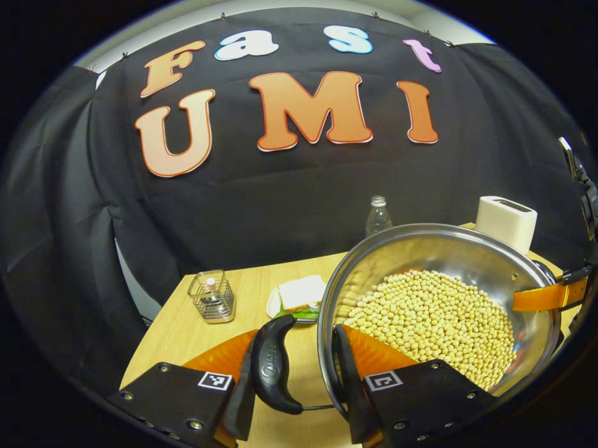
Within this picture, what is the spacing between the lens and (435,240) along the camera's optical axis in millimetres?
190

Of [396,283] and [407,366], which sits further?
[396,283]

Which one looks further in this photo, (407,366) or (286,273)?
(286,273)

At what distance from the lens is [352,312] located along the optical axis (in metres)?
0.163

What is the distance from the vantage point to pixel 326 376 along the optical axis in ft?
0.255

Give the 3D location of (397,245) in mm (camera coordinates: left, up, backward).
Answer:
(-99, -24, -187)

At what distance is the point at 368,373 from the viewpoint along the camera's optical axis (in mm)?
68

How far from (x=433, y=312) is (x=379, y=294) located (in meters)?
0.067

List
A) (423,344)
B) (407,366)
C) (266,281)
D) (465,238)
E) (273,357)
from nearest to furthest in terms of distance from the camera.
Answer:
1. (407,366)
2. (273,357)
3. (423,344)
4. (465,238)
5. (266,281)

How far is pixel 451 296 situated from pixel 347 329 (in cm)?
15.3

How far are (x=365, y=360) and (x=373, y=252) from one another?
0.114 m

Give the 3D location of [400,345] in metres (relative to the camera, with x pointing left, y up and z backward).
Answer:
(-0.088, -0.117, -0.129)

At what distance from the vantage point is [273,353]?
9.1 cm

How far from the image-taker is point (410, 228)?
18.9cm

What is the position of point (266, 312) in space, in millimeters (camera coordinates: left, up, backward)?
(38, -118, -218)

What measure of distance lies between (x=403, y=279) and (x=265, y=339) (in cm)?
16.8

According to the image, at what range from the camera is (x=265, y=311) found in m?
0.218

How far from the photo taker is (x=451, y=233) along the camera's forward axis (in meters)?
0.185

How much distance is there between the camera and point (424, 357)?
0.366 feet

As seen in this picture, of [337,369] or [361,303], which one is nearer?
[337,369]

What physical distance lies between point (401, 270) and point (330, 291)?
111mm

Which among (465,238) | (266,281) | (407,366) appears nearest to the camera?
(407,366)

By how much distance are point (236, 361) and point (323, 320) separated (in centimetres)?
6.2
